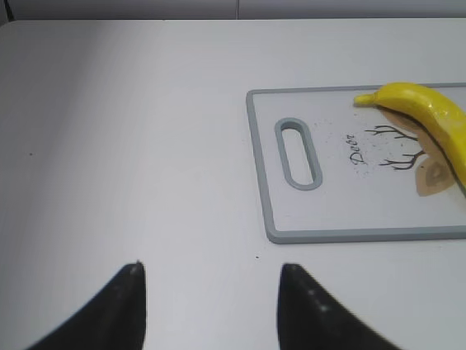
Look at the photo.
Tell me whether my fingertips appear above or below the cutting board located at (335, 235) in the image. The fingertips appear below the cutting board located at (335, 235) in the image.
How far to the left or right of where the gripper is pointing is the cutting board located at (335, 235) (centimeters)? It's 12.2 cm right.
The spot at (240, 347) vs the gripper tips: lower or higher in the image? The spot at (240, 347) is lower in the image.
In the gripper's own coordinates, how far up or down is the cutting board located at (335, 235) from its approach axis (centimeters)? Shift 10.8 cm down.
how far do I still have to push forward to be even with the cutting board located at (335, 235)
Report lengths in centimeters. Still 24.7 cm.
